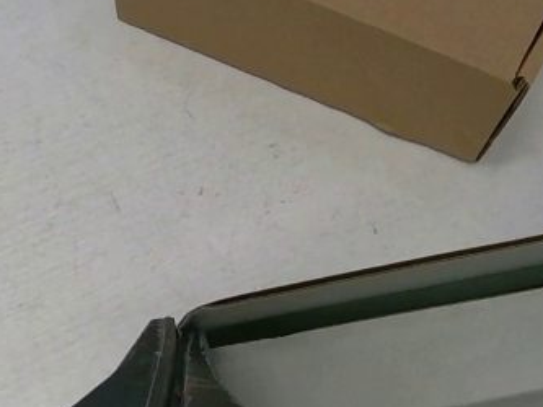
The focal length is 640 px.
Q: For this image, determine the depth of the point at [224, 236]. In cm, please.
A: About 25.6 centimeters.
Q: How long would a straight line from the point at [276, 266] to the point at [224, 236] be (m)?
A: roughly 0.024 meters
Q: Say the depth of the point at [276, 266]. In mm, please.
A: Roughly 251 millimeters.
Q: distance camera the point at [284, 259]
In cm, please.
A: The camera is 25.3 centimeters from the point at [284, 259].
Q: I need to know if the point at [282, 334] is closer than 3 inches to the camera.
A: no
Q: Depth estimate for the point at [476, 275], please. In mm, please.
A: I'd estimate 157 millimeters.
